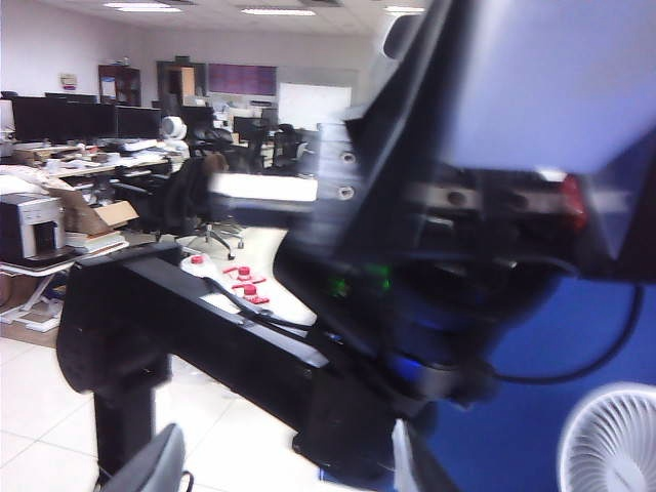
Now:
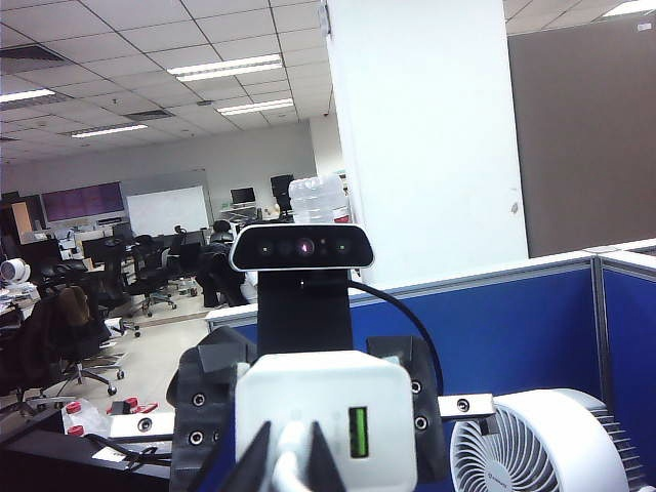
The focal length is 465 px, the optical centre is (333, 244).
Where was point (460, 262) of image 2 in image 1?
hidden
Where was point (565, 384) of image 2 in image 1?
out of view
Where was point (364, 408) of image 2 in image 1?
moved
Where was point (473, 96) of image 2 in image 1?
out of view
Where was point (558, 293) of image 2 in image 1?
out of view
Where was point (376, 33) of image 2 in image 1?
out of view
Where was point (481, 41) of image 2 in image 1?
out of view
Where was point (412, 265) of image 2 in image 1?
hidden
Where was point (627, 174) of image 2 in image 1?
out of view
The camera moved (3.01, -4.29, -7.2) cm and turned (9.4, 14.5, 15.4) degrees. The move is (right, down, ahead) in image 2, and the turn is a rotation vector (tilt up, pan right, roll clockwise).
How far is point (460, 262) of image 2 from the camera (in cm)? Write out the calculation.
In image 1: hidden, so can't triangulate
Estimated depth ~ 174.3 cm
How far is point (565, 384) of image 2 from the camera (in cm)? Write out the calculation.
In image 1: out of view, so can't triangulate
Estimated depth ~ 70.2 cm
